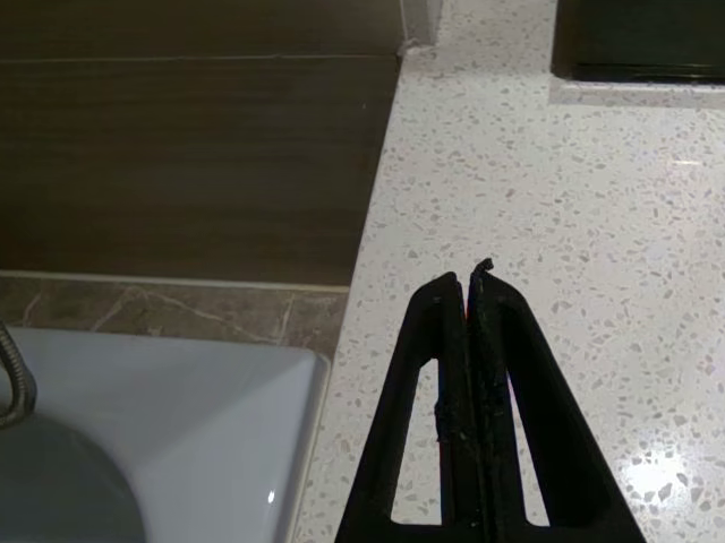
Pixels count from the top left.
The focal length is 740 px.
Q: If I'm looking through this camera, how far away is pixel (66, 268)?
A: Depth: 706 millimetres.
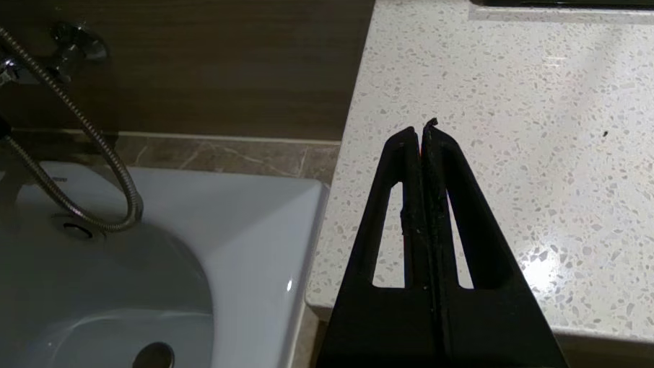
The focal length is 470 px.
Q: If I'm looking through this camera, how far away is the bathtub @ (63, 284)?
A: Depth: 739 millimetres.
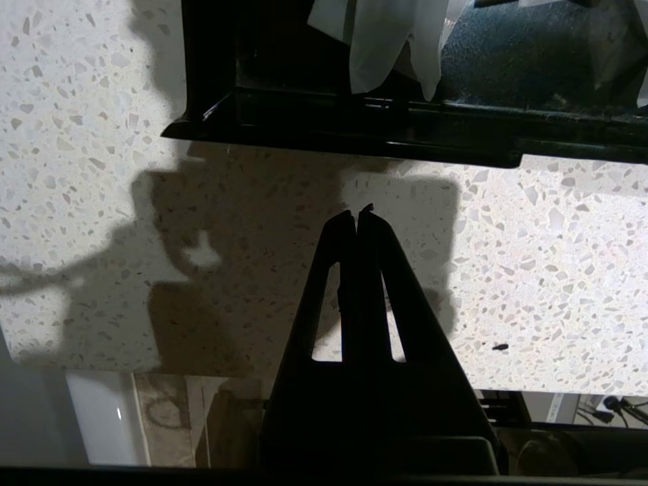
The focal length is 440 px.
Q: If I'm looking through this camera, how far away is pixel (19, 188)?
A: Depth: 156 millimetres.
